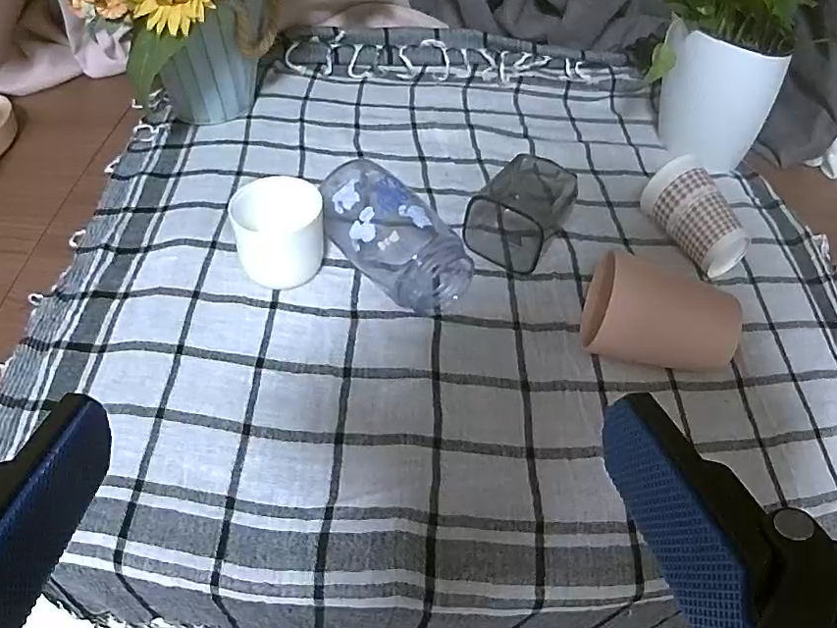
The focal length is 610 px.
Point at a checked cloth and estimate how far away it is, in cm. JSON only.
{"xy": [333, 470], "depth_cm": 34.3}
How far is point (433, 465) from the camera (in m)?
0.344
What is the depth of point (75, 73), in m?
0.764
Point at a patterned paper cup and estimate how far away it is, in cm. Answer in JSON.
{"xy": [687, 204], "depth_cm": 46.0}
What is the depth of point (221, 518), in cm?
31.6
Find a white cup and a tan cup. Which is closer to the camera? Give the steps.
White cup: pixel (278, 253), depth ≈ 42.9 cm
Tan cup: pixel (649, 315), depth ≈ 36.0 cm
Depths: 36.0 < 42.9
Closer: tan cup
